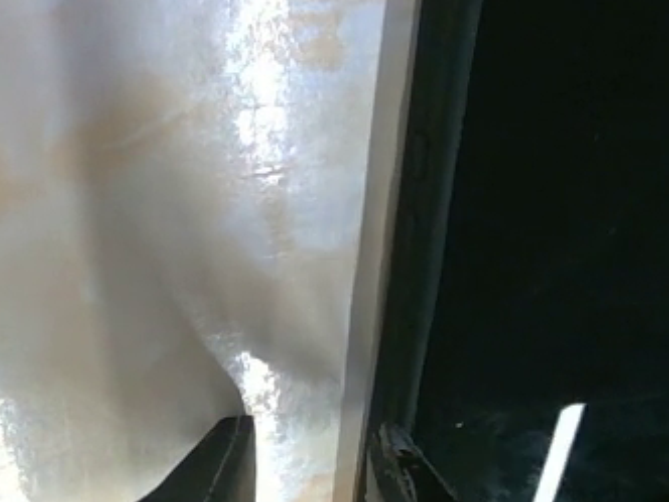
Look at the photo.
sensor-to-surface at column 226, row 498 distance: 0.11 metres
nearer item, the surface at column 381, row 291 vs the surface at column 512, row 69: The surface at column 512, row 69
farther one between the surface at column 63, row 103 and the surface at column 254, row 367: The surface at column 254, row 367
